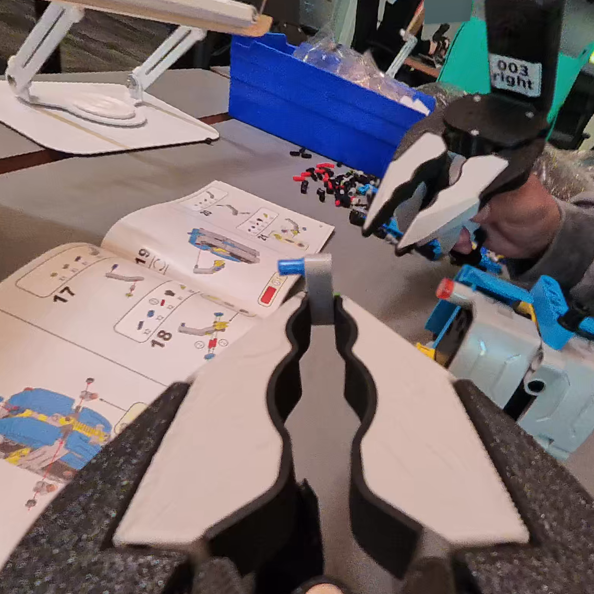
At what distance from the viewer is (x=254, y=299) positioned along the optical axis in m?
0.29

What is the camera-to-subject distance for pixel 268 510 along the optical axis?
0.07 m

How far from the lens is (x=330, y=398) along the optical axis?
0.25 m

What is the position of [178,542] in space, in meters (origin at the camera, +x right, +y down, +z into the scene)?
(-0.017, 0.037, 0.061)

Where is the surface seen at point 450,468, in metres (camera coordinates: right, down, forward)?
(0.028, 0.031, 0.070)

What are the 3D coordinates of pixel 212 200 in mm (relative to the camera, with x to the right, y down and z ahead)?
(-74, -86, 410)

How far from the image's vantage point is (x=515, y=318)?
0.481 ft

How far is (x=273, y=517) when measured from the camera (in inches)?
2.63

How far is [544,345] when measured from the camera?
0.14 metres

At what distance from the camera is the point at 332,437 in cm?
22.2

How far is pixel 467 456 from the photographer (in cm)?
7.2

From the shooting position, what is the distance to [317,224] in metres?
0.43
